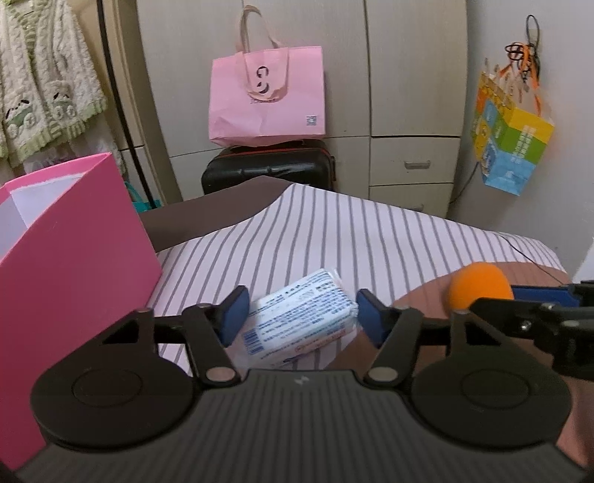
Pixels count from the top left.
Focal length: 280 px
Query: How much distance separates the camera from the open pink box @ (71, 260)? Measure in millimeters.
Result: approximately 112 mm
Query: How much distance separates the camera from the striped sheet @ (371, 238)? Measure in millimeters.
Result: approximately 230 mm
Query: How much distance separates the camera from the surface at (318, 198)? Measure in millimeters.
Result: approximately 285 mm
Query: How much distance separates the camera from the surface at (264, 104)? Measure in millimeters.
Result: approximately 660 mm
Query: How much distance separates the camera from the surface at (350, 95)? Measure in millimeters.
Result: approximately 758 mm
Query: How much distance separates the camera from the surface at (346, 264)? Measure in millimeters.
Result: approximately 205 mm
